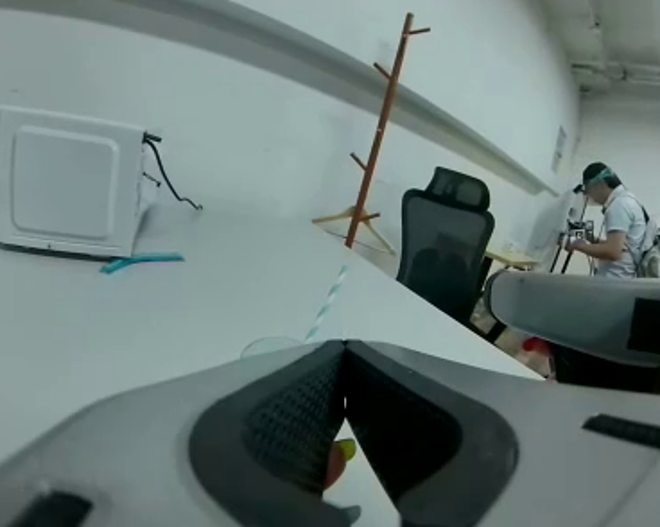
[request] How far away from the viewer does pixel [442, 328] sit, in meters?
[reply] about 0.56 meters
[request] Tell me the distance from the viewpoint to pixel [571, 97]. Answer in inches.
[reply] about 88 inches
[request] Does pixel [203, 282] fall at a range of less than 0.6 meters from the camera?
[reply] yes
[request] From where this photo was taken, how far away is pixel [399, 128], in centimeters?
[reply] about 133 centimeters
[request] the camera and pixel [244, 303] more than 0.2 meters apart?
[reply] yes
